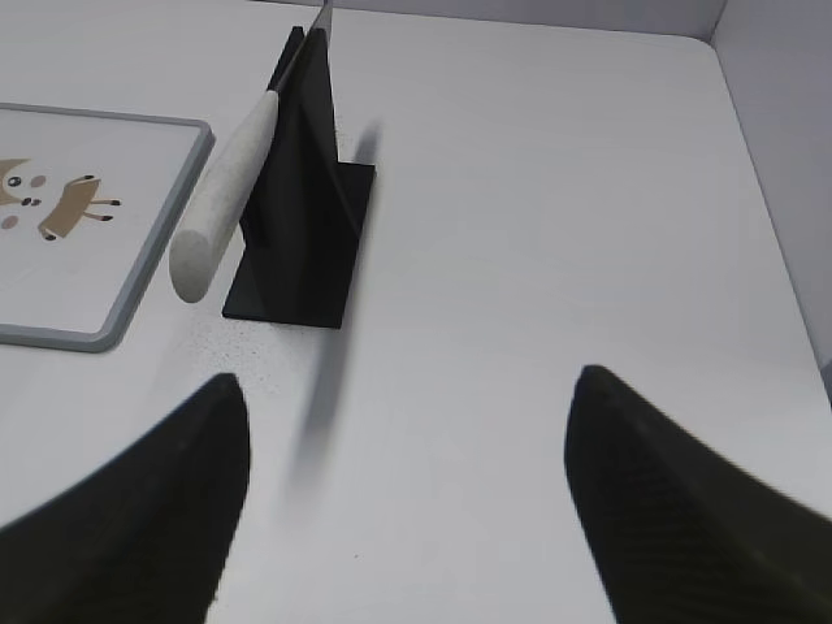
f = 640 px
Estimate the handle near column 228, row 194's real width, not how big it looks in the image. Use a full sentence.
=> Measured across, the handle near column 228, row 194 comes to 22 mm.
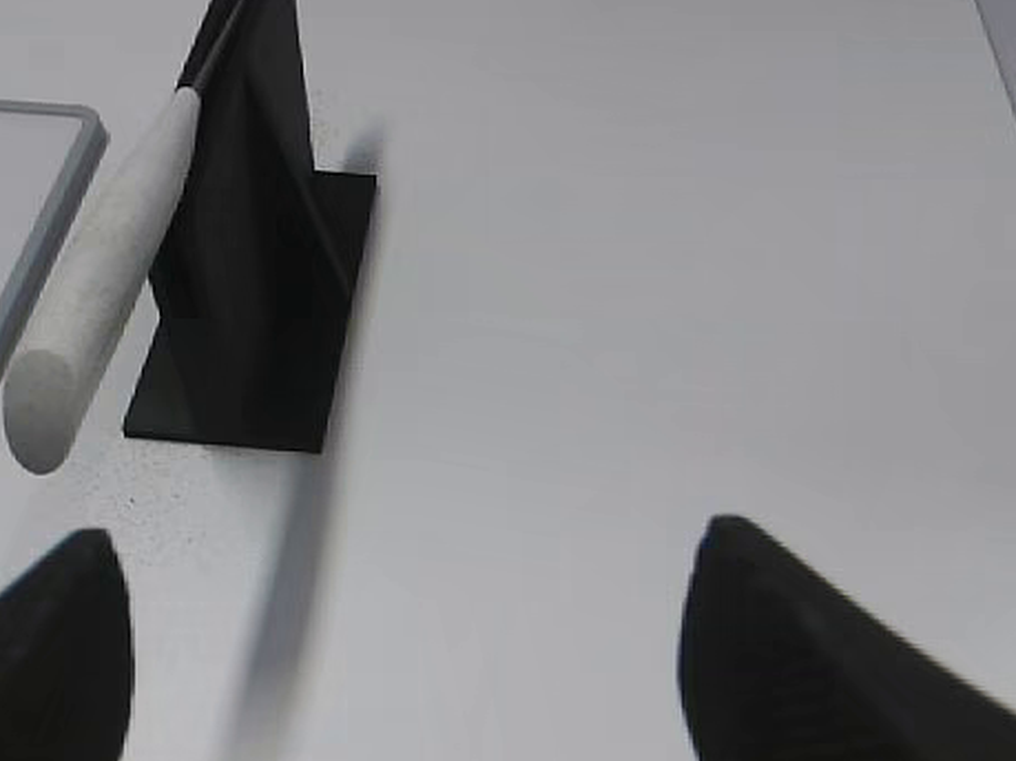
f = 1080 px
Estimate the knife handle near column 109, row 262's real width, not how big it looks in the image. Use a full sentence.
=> Measured across, the knife handle near column 109, row 262 comes to 23 mm.
